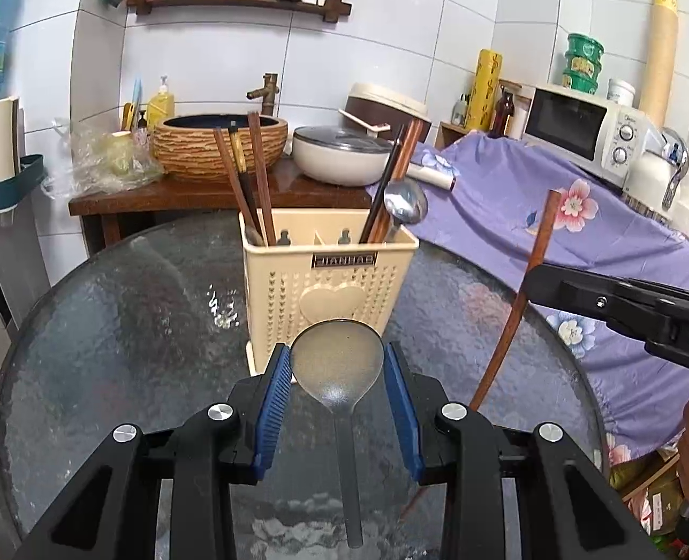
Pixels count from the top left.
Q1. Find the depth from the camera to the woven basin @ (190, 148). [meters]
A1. 0.666

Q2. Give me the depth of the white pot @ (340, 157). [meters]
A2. 0.776

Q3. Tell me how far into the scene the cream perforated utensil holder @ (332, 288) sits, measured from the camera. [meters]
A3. 0.265

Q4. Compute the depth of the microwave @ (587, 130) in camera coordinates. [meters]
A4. 0.731

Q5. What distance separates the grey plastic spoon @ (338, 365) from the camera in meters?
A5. 0.131

